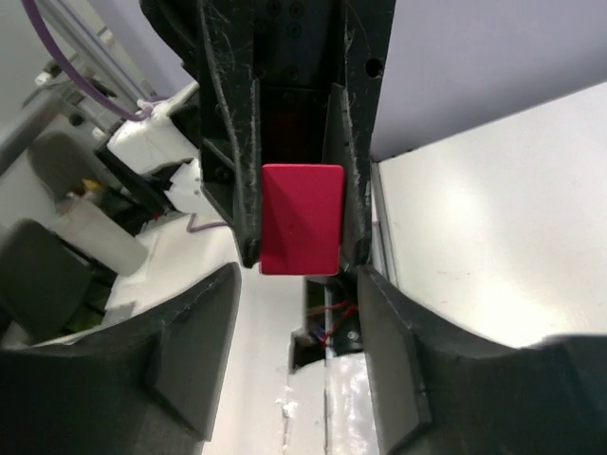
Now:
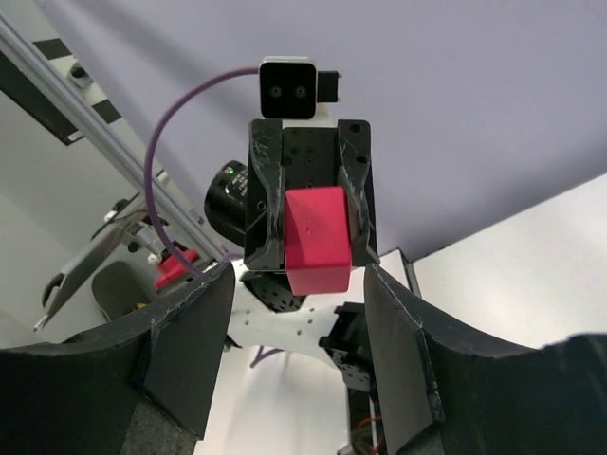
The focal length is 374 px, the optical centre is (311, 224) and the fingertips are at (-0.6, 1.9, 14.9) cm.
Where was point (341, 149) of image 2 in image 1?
[347, 40]
